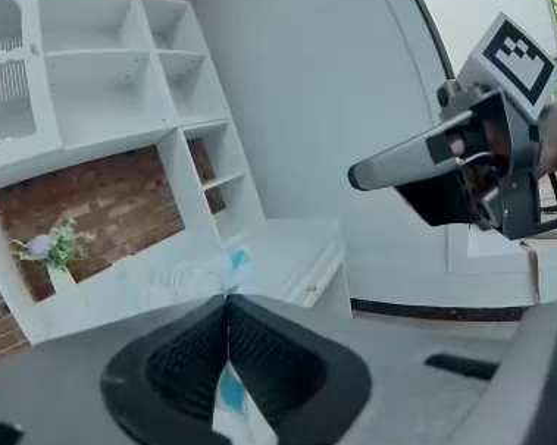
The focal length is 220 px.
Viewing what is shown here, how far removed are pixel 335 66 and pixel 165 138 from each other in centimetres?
83.1

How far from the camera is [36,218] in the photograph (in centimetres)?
51.4

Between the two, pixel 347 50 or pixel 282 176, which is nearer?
pixel 347 50

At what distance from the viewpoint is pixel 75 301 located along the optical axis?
54.4 cm

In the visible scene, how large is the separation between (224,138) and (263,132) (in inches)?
13.51

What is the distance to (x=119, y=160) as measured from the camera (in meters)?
0.776

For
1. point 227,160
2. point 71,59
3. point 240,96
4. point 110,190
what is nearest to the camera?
point 71,59

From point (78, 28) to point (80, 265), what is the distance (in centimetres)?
105.6

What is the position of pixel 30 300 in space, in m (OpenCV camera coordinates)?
(-0.790, 0.311, 0.447)

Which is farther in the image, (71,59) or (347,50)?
(347,50)

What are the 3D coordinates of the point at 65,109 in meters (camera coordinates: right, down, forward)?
(-0.783, -0.411, 0.515)

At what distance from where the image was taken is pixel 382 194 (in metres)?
1.049

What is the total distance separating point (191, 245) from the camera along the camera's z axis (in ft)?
3.230

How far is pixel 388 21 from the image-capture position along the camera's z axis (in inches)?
26.65

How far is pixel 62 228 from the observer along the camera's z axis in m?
0.479

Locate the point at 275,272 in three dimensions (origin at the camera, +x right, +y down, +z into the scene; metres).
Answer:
(-0.006, 0.144, 0.649)

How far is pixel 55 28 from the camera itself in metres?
0.391

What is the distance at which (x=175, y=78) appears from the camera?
0.902m

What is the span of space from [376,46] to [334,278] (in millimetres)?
995

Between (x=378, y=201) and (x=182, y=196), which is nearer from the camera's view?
(x=182, y=196)

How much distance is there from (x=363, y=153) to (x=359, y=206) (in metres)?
0.267

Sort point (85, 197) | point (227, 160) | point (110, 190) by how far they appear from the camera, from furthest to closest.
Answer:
point (227, 160)
point (110, 190)
point (85, 197)

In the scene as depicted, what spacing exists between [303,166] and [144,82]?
89.2 cm
